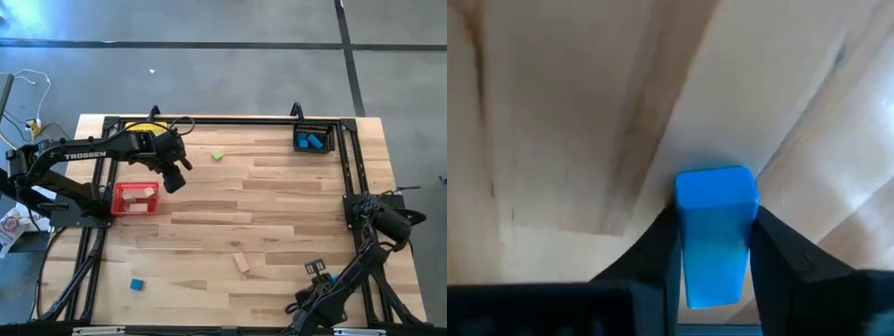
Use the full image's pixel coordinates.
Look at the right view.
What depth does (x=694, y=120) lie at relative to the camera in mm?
81

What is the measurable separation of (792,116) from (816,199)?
4.2 cm

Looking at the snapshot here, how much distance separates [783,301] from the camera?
6.6 centimetres

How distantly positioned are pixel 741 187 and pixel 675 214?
0.077 ft

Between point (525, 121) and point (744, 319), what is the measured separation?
182mm

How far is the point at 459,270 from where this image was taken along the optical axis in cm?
12.3

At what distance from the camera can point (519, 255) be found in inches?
4.66

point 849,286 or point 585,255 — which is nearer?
point 849,286

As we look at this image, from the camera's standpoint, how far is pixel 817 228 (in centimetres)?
12.4

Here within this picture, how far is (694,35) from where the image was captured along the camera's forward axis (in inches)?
2.55

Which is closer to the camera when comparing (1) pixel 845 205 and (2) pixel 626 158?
(2) pixel 626 158

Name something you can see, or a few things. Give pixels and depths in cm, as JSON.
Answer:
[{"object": "blue block", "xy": [714, 234], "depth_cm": 9.5}]

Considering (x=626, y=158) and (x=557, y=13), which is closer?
(x=557, y=13)

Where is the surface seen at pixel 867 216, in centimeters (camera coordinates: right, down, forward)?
(8.2, 2.0, 12.1)

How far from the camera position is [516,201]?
9.7cm

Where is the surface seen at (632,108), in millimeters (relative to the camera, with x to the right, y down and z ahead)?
(-9, -15, 76)

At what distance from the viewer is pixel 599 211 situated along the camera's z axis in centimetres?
10.4

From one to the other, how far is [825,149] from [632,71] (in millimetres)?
63
